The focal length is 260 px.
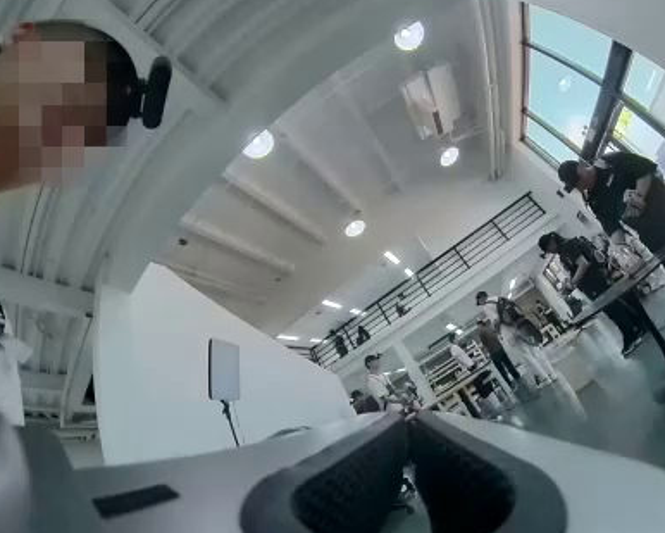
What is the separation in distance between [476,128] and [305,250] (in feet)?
20.441

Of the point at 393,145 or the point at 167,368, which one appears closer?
the point at 167,368

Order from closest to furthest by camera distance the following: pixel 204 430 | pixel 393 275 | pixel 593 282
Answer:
pixel 593 282 → pixel 204 430 → pixel 393 275

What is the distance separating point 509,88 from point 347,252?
6182mm

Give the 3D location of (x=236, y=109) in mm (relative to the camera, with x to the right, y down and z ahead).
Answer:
(-580, -882, 1397)

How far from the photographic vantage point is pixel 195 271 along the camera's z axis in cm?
724.7

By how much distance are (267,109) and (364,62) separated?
168.12 inches

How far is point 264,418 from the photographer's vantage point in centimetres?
314.4

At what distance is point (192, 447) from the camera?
2.238 meters

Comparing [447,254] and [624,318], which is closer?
[624,318]

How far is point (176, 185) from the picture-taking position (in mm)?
1584

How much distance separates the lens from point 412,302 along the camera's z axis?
23.179 ft

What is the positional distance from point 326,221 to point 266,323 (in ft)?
13.792

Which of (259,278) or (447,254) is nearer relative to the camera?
(447,254)

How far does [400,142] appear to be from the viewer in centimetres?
613.1

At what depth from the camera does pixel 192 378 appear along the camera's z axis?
2.824 meters

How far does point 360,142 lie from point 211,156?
512.9 cm

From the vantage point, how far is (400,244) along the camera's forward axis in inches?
294.85

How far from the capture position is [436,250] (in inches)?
276.03

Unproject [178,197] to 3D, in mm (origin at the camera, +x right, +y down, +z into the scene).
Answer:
(-1004, -437, 1628)

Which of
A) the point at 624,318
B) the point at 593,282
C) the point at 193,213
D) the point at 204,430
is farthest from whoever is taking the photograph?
the point at 193,213

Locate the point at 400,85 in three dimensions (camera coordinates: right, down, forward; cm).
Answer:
(112.7, -351.6, 435.6)

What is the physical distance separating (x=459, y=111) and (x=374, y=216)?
154.22 inches
